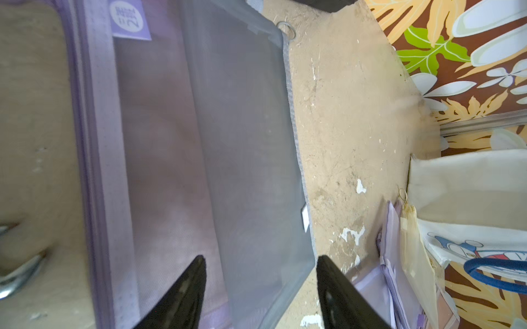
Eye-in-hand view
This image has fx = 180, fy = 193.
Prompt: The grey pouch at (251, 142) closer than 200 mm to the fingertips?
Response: Yep

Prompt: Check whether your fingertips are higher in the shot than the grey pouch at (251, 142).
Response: Nope

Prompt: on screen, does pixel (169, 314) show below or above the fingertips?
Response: Below

